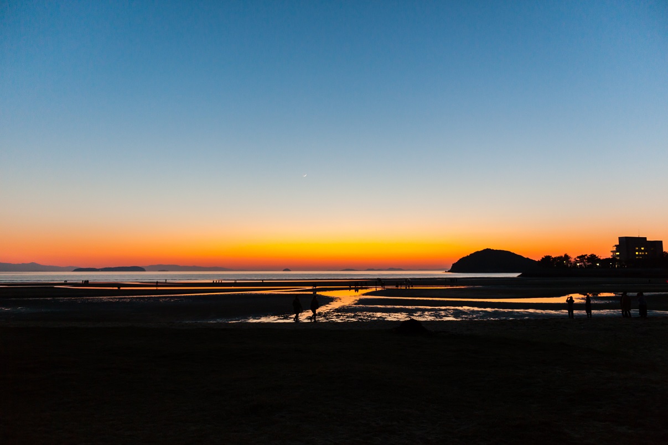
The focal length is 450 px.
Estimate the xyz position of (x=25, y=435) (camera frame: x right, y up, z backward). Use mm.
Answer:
(-5710, -3940, -8336)

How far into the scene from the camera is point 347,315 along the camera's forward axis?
34.0 m

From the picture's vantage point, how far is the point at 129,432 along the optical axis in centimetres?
862

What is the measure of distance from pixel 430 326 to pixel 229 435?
17.8 m

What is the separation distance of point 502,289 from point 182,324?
5974 cm

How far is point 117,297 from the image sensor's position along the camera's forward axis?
60.8 metres

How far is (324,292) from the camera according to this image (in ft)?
222

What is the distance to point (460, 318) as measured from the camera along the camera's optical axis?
31781 millimetres

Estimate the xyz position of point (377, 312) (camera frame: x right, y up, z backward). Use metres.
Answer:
(3.49, -7.25, -36.47)

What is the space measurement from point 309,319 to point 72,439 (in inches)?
912

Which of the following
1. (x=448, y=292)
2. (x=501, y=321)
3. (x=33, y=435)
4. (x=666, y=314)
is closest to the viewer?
(x=33, y=435)

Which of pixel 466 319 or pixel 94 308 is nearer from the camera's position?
pixel 466 319

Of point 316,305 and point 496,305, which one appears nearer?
point 316,305

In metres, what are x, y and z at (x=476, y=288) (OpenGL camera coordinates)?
(24.81, -11.49, -78.62)

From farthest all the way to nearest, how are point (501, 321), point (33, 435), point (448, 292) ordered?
point (448, 292), point (501, 321), point (33, 435)

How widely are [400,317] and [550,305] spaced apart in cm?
1970

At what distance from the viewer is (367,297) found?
54750 mm

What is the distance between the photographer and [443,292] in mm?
65000

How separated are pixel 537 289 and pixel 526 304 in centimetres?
3437

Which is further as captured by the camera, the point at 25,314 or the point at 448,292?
the point at 448,292

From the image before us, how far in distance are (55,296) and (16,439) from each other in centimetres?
6217

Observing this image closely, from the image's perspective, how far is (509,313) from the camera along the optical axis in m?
35.7

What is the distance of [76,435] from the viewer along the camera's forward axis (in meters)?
8.37
